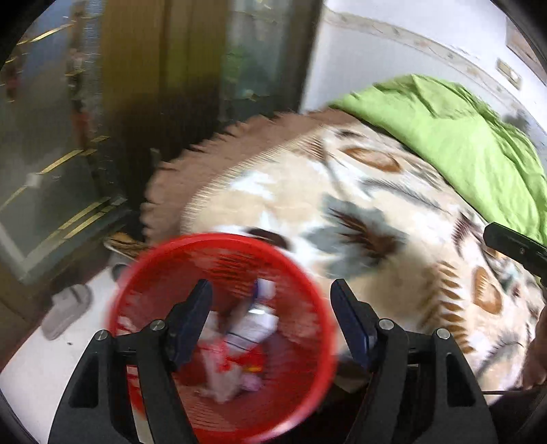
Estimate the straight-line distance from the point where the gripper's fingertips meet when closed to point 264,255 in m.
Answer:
0.08

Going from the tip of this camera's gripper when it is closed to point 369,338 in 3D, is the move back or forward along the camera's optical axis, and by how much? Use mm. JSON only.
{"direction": "back", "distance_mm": 72}

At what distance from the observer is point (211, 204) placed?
0.880 ft

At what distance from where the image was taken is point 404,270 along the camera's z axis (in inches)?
8.53

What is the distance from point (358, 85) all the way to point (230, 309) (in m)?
1.15

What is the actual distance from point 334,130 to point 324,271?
0.42m

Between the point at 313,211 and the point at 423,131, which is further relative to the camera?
the point at 423,131

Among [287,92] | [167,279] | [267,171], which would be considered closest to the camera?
[167,279]

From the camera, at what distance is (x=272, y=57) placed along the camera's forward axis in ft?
2.20

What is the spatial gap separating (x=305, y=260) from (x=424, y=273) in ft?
0.54

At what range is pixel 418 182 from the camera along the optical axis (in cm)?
40.3

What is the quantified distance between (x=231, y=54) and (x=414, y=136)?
66.3cm

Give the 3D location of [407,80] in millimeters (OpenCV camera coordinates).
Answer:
(537, -586, 552)

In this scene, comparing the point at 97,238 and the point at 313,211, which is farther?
the point at 97,238

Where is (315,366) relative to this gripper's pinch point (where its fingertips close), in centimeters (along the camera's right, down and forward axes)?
(3.7, 8.4, 1.8)

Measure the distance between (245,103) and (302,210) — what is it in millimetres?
692

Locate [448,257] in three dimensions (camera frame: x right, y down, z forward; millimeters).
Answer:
(278, 47, 243)

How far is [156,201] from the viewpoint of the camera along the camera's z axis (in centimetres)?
31.7

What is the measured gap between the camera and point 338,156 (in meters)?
0.37

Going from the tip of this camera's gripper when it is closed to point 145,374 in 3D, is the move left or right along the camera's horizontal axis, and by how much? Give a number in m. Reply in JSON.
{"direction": "left", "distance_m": 0.038}

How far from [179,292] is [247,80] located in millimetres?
789

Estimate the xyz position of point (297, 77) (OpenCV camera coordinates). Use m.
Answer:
(0.132, -0.772, 0.878)

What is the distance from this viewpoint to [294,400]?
0.432ft

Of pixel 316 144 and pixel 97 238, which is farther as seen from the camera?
pixel 97 238

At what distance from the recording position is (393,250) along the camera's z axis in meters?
0.23

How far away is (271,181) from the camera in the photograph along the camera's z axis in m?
0.29

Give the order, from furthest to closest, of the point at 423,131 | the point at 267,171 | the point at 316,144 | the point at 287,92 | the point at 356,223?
the point at 287,92
the point at 423,131
the point at 316,144
the point at 267,171
the point at 356,223
